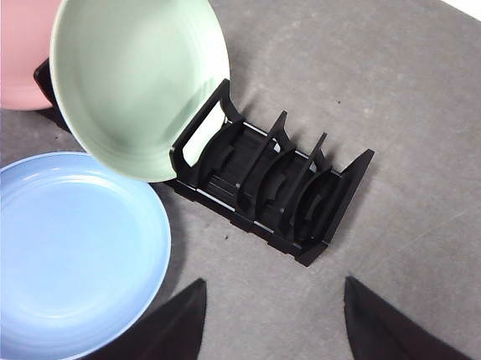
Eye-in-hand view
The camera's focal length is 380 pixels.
**What's the along-axis gap between the gripper tips and the rack located at <276, 183>?**
30.2 centimeters

**How far in front of the tool tip does the blue plate located at <71, 256> sit along the gripper's axis, ignoring sideways offset?**
22.2 centimeters

**Is the blue plate located at <71, 256> on the left or right of the gripper as seen in the photo?**
Left

